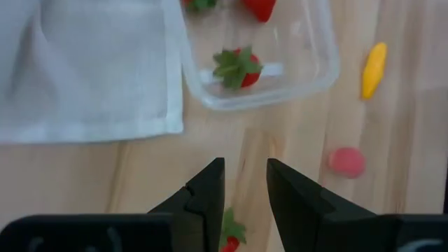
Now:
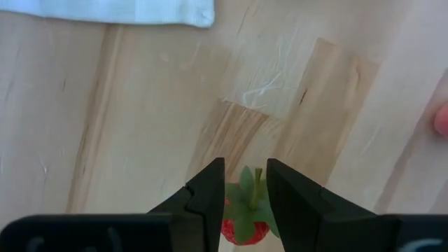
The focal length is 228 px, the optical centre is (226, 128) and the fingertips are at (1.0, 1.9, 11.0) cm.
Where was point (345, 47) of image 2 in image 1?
[263, 130]
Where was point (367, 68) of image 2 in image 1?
[278, 139]
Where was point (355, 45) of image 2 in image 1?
[268, 128]
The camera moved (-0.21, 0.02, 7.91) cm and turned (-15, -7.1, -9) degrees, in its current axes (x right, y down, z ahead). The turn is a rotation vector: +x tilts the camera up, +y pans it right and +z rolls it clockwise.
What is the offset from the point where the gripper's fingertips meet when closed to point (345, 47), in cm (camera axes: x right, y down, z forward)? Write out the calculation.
In image 1: (263, 130)
Lens distortion: small
Without the rotation = (263, 130) rotated by (15, 7.1, 9) degrees = (298, 77)
Shift in x = 298 - 345 = -47 px
Pixels from centre = 298 - 226 = 72 px
Depth = (focal length · move right - pixels from centre · move ahead) / shift = (228 · (-0.21) - 72 · 7.91) / (-47) = (-47.88 - 569.52) / (-47) = -617.4 / (-47) = 13.1 cm
Right of the camera ≈ 7.0 cm
Down from the camera ≈ -4.7 cm
Offset = (right, down, depth) - fingertips = (7.0, -4.7, 13.1) - (1.0, 1.9, 11.0) = (6.0, -6.6, 2.1) cm
Between the fingers? no
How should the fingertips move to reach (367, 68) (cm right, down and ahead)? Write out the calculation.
In image 1: (278, 139)
Lens distortion: small
Without the rotation = (278, 139) rotated by (15, 7.1, 9) degrees = (312, 89)
Shift in x = 312 - 367 = -55 px
Pixels from centre = 312 - 226 = 86 px
Depth = (focal length · move right - pixels from centre · move ahead) / shift = (228 · (-0.21) - 86 · 7.91) / (-55) = (-47.88 - 680.26) / (-55) = -728.14 / (-55) = 13.2 cm
Right of the camera = (x - centre x) · depth / focal length = (367 - 226) · 13.2 / 228 = 8.2 cm
Down from the camera = (y - centre y) · depth / focal length = (68 - 128) · 13.2 / 228 = -3.5 cm
Offset = (right, down, depth) - fingertips = (8.2, -3.5, 13.2) - (1.0, 1.9, 11.0) = (7.2, -5.4, 2.2) cm
Between the fingers? no
